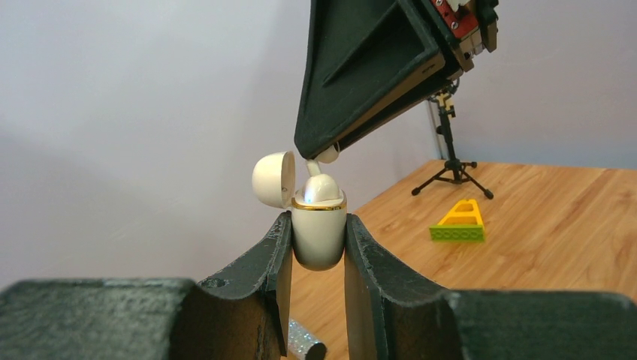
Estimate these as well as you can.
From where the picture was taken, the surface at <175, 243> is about 642 millimeters away.
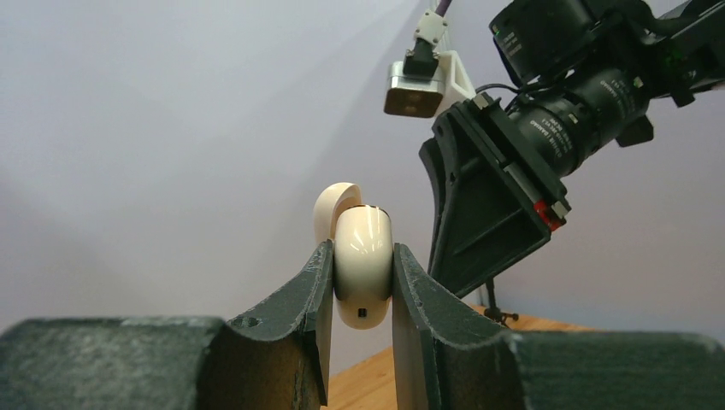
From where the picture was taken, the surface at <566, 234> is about 861 millimeters away.
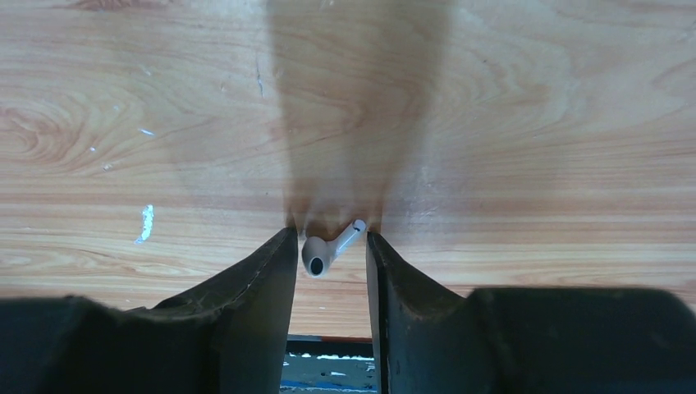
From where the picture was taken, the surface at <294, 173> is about 126 millimeters away.
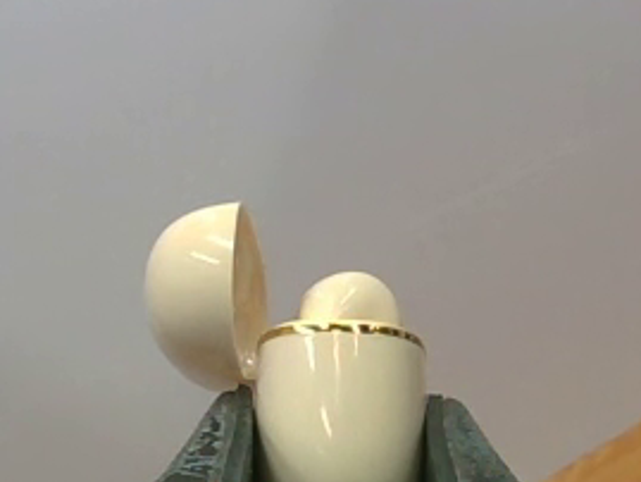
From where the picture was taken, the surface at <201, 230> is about 141 millimeters away.
